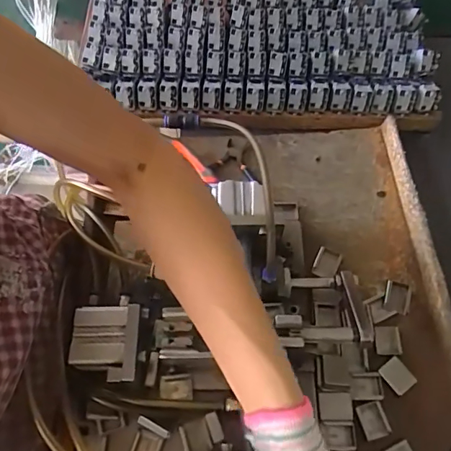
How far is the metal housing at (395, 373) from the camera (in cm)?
46.7
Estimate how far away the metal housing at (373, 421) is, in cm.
44.9
